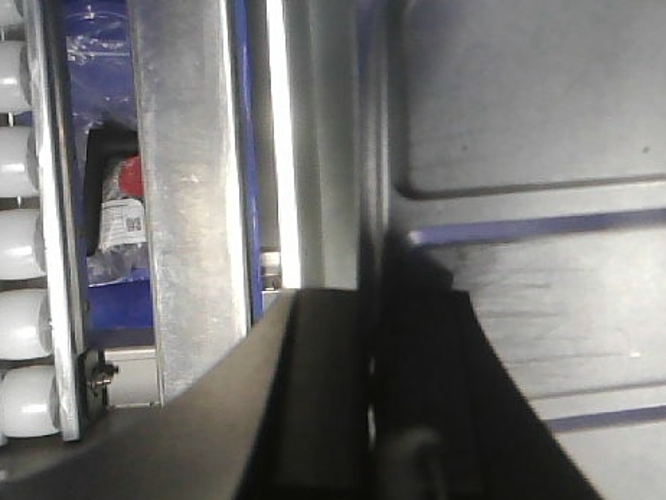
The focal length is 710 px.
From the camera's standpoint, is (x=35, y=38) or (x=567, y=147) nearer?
(x=567, y=147)

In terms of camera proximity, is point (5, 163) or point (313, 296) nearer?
point (313, 296)

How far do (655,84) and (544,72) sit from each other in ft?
0.069

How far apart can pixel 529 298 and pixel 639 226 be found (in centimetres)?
2.5

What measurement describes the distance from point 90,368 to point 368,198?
0.241m

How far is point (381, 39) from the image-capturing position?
11.6 cm

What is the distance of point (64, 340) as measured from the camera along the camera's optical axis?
315 millimetres

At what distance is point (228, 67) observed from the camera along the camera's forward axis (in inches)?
10.05

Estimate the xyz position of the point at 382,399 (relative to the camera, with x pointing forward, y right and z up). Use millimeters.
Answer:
(88, 6, -18)

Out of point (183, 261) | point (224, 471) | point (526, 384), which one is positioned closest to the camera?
point (224, 471)

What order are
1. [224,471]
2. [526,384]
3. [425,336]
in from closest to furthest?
[224,471] → [425,336] → [526,384]

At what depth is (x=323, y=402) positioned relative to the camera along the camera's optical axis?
0.290 ft

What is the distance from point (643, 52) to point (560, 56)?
0.051 ft

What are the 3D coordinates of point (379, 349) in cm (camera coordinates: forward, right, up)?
(10.0, 0.7, -1.4)

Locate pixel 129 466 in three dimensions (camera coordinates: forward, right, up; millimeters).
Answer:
(66, -18, -19)

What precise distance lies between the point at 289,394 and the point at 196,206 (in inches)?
7.28

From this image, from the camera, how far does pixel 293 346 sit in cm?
10.0

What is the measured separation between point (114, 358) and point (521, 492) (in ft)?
0.958

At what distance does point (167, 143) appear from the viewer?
0.263m

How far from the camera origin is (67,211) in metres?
0.307

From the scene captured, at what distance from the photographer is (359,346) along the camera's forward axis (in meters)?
0.101

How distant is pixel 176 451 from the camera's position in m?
0.070

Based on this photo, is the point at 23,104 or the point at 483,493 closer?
the point at 483,493
